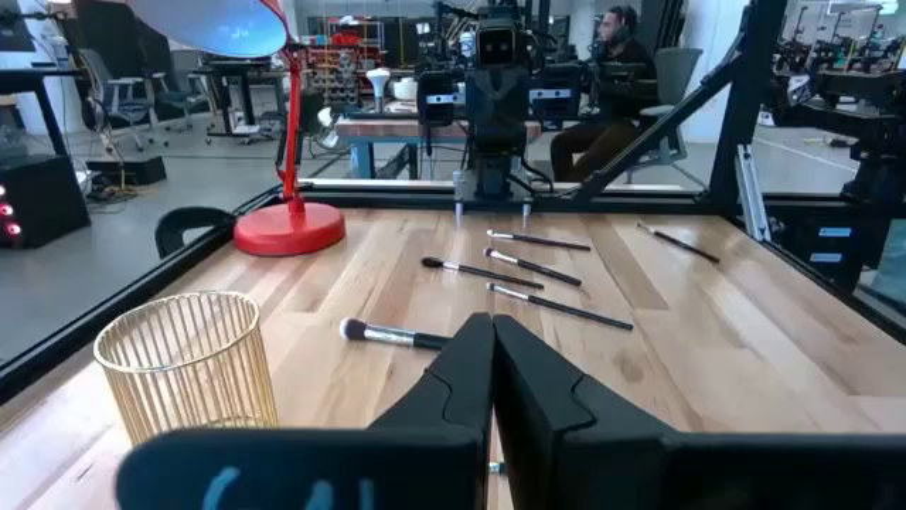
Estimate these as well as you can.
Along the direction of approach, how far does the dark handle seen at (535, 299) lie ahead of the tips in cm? 33.8
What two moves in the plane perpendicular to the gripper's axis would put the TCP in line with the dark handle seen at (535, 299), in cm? right 7.1, down 14.6
